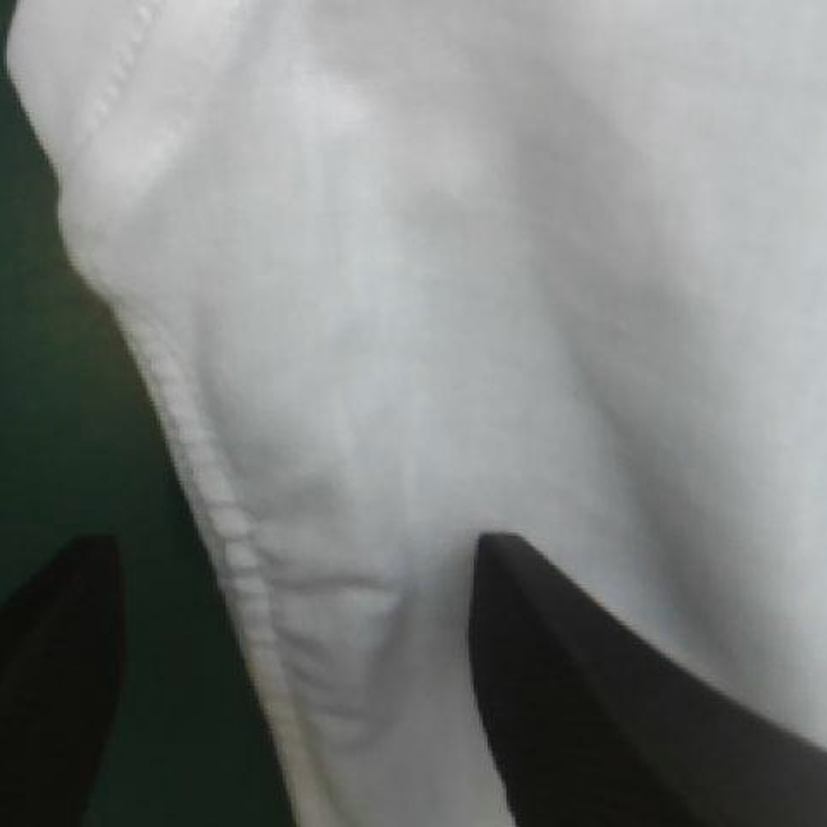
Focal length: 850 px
(1) Please estimate the fingertips' distance from the white fabric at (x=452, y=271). Give it in millimetres. Just the number.
Solution: 49
